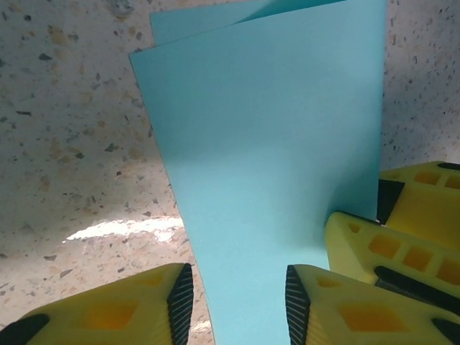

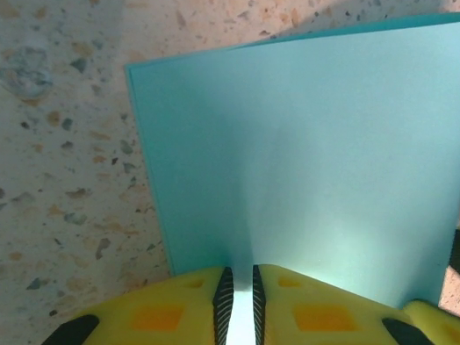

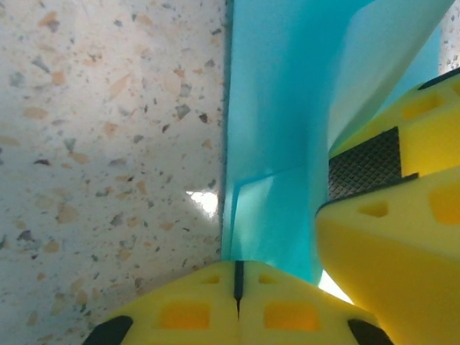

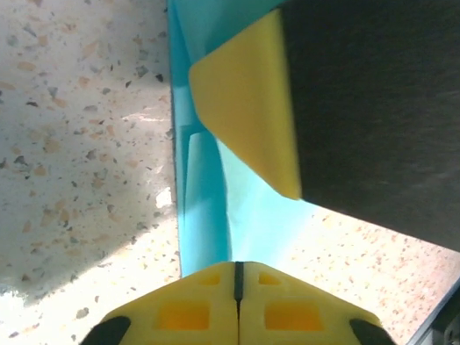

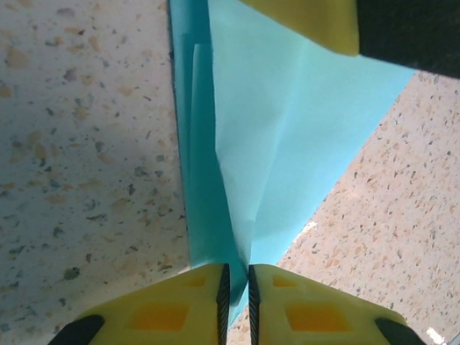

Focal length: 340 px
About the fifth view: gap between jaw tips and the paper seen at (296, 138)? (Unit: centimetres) 4.4
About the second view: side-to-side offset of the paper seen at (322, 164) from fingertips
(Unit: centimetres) 2.2 right
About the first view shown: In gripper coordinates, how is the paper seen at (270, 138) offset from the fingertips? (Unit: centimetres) 1.1 right, 2.0 up and 5.0 forward
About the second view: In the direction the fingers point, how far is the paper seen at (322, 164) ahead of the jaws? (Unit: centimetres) 1.3
